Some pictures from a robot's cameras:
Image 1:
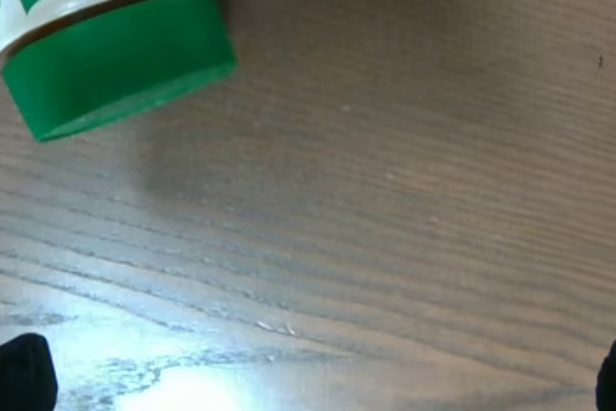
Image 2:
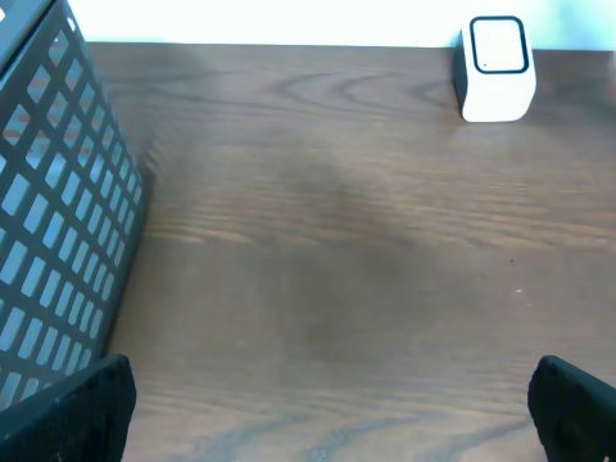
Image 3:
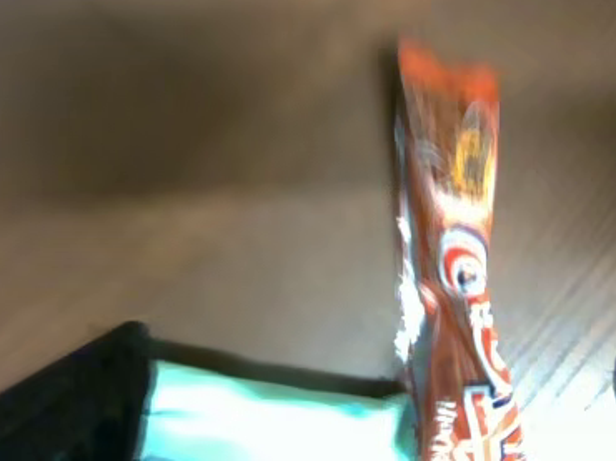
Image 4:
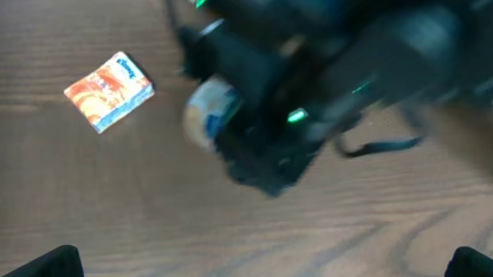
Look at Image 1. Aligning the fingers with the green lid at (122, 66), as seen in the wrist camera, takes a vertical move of 31mm up.
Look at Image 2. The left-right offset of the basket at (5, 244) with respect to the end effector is 198mm to the left.
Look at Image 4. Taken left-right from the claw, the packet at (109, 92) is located 154mm to the left.
